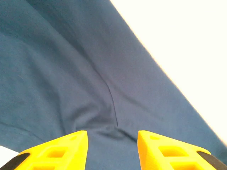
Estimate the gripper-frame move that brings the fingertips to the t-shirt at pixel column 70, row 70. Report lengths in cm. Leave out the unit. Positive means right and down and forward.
(-5.2, -1.2, +10.0)
